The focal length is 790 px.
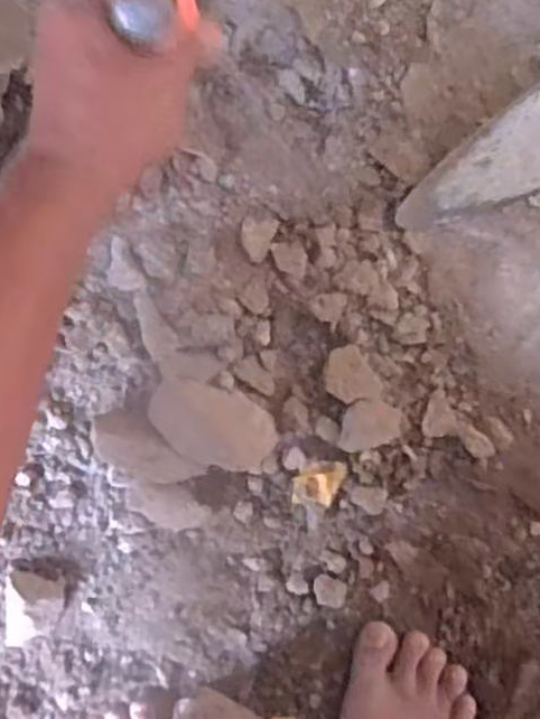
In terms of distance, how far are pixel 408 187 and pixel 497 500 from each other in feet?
0.757

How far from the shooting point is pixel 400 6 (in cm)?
52.4

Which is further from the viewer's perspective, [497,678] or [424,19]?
[497,678]

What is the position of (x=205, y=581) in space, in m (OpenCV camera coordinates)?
(-0.047, 0.167, 0.599)

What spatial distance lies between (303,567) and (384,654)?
8.7 cm

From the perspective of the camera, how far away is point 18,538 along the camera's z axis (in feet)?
2.017

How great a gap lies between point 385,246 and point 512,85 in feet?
0.459

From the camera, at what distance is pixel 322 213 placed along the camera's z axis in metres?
0.547

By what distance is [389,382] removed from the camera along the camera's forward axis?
573 mm

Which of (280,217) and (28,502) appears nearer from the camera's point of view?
(280,217)

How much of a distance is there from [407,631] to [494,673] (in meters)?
0.073

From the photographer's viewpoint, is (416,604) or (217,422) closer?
(217,422)

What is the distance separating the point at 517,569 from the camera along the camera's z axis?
1.860 ft

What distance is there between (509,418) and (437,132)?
20.7cm

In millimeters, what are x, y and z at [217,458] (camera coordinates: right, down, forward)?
(-33, 65, 526)

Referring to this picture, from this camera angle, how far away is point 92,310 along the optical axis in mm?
557

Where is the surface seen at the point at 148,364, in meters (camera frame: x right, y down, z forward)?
(-0.085, 0.004, 0.572)

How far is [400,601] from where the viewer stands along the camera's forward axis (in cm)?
59.0

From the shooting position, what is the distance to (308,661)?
23.86 inches

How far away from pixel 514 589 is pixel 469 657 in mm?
63

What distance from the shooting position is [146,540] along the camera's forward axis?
1.985ft
